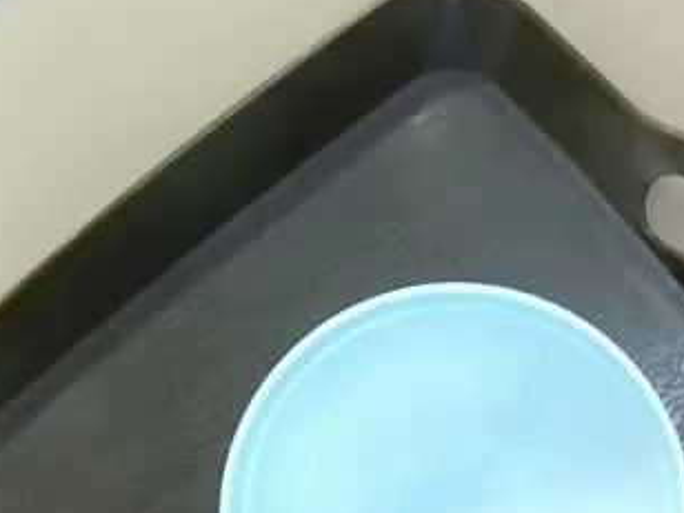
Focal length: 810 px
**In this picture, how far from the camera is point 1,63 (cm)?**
The depth is 31.8 centimetres.

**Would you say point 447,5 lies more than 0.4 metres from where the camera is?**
No.

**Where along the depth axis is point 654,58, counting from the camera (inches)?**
Looks like 10.4 inches.

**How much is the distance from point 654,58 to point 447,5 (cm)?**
Best guess: 7.5 centimetres.

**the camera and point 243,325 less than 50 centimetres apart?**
Yes.

